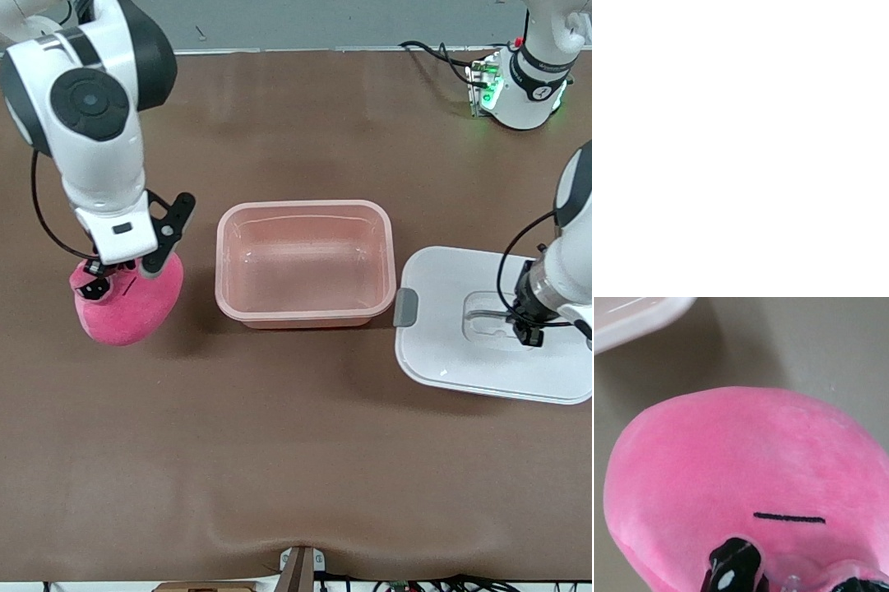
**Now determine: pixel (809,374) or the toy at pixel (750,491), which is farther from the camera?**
pixel (809,374)

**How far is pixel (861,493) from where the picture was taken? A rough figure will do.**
19cm

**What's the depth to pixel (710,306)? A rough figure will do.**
40cm

